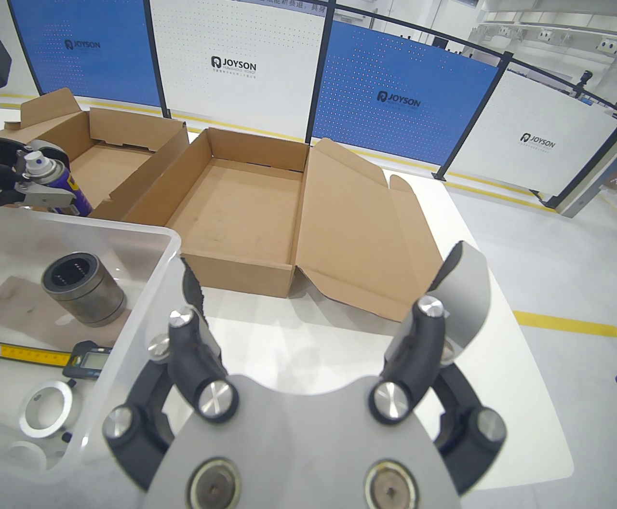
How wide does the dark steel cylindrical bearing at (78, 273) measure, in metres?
I'd say 0.05 metres.
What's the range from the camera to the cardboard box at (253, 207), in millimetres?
416 millimetres or so.
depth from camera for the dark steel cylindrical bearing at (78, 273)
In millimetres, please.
Around 221 millimetres.
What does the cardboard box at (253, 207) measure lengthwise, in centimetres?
48 centimetres.
